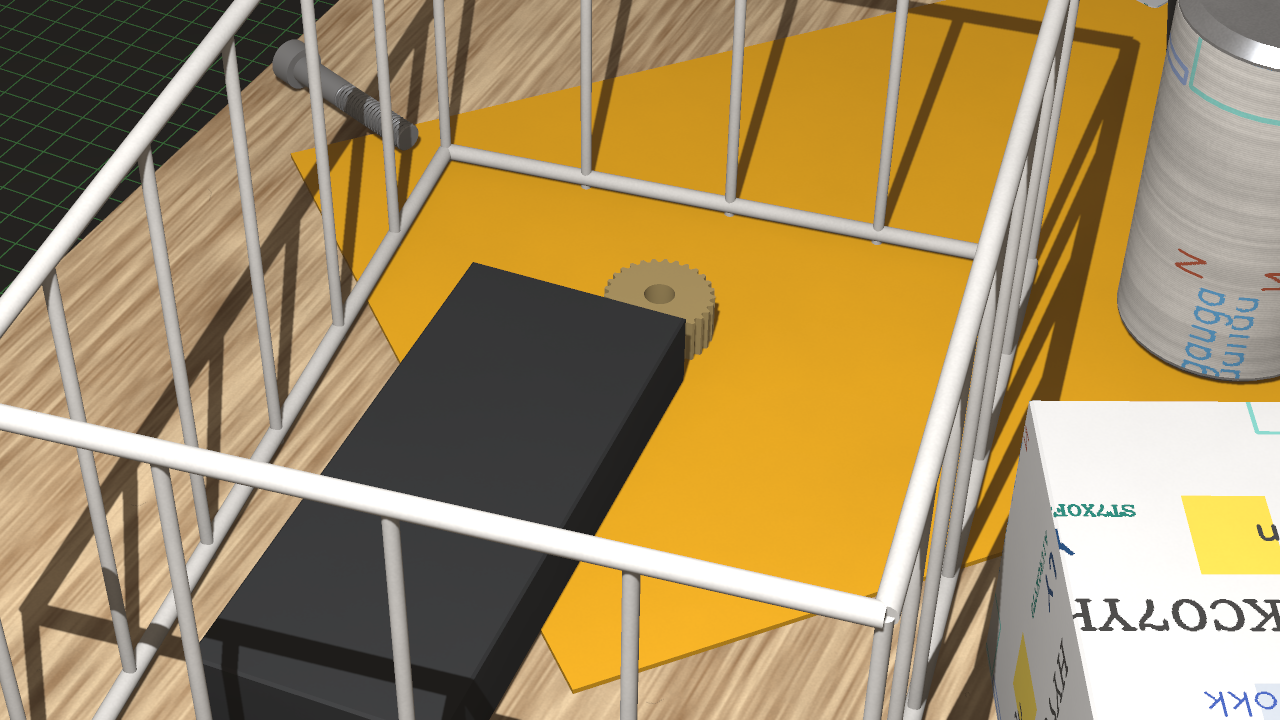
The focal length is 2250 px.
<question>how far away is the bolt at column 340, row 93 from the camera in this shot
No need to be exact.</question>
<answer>From the viewpoint of this photo, the bolt at column 340, row 93 is 79 centimeters away.</answer>
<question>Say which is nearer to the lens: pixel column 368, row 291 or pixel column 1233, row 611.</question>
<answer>Of pixel column 368, row 291 and pixel column 1233, row 611, the lower depth value goes to pixel column 1233, row 611.</answer>
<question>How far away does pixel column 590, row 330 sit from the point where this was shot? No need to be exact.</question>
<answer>In camera coordinates, pixel column 590, row 330 has a depth of 67 centimeters.</answer>
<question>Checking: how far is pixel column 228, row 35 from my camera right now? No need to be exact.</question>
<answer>The photo places pixel column 228, row 35 at a depth of 57 centimeters.</answer>
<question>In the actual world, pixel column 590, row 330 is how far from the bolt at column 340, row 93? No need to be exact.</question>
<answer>distance from pixel column 590, row 330 to the bolt at column 340, row 93 is roughly 17 centimeters</answer>
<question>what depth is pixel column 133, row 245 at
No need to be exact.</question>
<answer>The photo places pixel column 133, row 245 at a depth of 75 centimeters.</answer>
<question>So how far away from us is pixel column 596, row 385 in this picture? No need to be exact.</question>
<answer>Looking through the camera, pixel column 596, row 385 is about 66 centimeters away.</answer>
